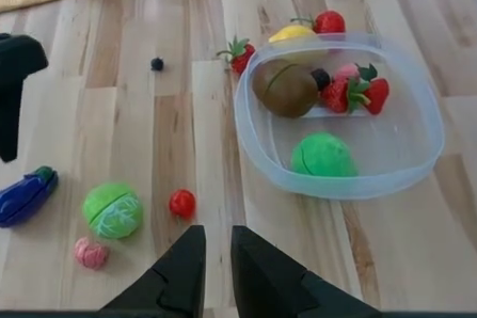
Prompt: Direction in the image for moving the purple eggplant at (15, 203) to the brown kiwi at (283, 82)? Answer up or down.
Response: Up

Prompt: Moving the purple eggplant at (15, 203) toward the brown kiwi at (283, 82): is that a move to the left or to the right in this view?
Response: Right

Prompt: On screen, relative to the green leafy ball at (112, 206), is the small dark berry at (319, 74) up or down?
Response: Up

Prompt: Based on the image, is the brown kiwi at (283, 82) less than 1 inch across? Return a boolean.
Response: False

